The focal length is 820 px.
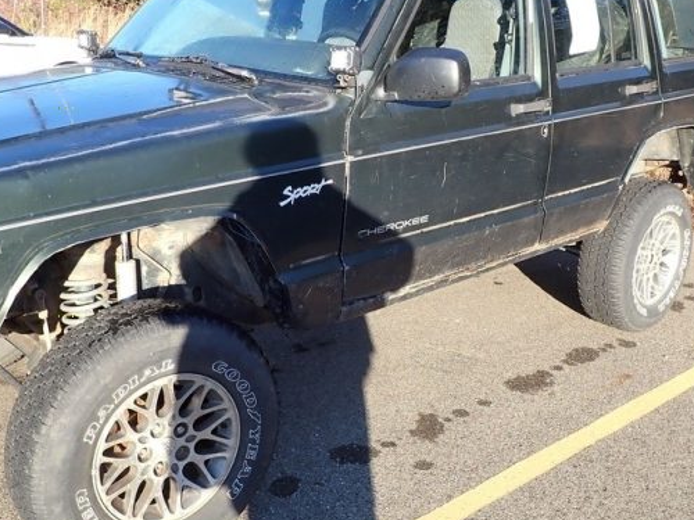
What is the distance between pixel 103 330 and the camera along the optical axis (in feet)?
8.54

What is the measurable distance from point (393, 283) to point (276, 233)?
0.70m

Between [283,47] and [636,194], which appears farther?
[636,194]

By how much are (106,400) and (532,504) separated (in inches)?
67.3

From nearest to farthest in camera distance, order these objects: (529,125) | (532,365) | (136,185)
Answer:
(136,185)
(529,125)
(532,365)

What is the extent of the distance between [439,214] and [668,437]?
148cm

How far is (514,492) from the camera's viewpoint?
10.8 ft

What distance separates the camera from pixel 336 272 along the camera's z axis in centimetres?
318

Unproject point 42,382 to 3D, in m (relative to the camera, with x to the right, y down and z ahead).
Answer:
(-0.95, 0.38, 2.53)

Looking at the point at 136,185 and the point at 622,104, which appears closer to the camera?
the point at 136,185

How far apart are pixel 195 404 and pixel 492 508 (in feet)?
4.10

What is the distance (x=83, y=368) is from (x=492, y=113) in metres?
2.05

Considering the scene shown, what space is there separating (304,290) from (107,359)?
32.9 inches

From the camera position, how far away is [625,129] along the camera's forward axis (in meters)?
4.31

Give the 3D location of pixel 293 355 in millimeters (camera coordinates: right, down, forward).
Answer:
(-292, 522, 4456)

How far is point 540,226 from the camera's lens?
404 cm

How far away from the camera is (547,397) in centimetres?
409

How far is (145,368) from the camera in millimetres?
2600

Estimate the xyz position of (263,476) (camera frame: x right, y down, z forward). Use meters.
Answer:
(-0.31, 0.79, 2.99)

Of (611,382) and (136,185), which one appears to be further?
(611,382)

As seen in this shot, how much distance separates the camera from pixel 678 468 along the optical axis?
350cm

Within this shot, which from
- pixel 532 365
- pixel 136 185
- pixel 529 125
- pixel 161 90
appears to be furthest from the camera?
pixel 532 365

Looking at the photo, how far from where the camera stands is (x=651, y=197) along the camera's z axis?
466 cm
